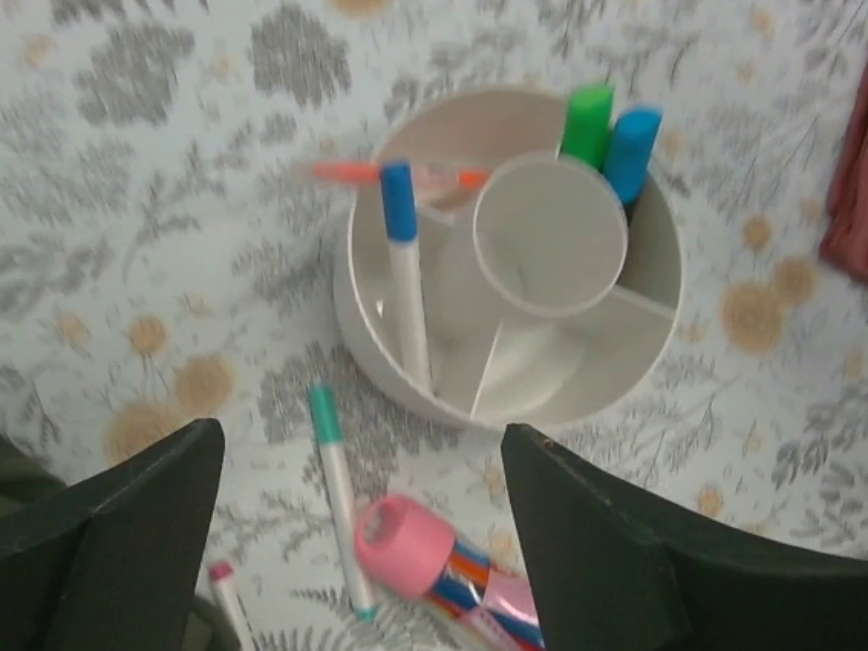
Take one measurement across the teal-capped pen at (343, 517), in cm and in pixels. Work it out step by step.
Physical span ≈ 12.4 cm
Opposite edges: (317, 383), (363, 619)
Apparent span = √((363 - 317)² + (619 - 383)²) = 240 px
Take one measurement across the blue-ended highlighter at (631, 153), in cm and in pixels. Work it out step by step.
Physical span ≈ 1.8 cm
Opposite edges: (610, 148), (650, 159)
Apparent span = √((650 - 610)² + (159 - 148)²) = 41 px
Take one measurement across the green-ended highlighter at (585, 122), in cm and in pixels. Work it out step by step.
Physical span ≈ 1.9 cm
Opposite edges: (566, 120), (611, 127)
Apparent span = √((611 - 566)² + (127 - 120)²) = 46 px
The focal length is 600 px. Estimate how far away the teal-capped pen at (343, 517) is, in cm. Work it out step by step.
Depth = focal length × physical span / apparent span = 600 × 12.4 / 240 = 31.0 cm
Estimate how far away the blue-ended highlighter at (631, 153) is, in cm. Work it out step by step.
Depth = focal length × physical span / apparent span = 600 × 1.8 / 41 = 26.3 cm
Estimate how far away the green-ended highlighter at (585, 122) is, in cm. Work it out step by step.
Depth = focal length × physical span / apparent span = 600 × 1.9 / 46 = 24.8 cm
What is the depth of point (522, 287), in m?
0.25
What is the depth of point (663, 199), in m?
0.27
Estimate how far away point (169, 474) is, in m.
0.11
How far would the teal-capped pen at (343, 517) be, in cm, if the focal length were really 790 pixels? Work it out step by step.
Depth = focal length × physical span / apparent span = 790 × 12.4 / 240 = 40.8 cm
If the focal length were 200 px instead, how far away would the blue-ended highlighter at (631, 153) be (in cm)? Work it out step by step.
Depth = focal length × physical span / apparent span = 200 × 1.8 / 41 = 8.8 cm
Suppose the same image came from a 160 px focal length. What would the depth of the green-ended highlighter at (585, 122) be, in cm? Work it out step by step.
Depth = focal length × physical span / apparent span = 160 × 1.9 / 46 = 6.6 cm
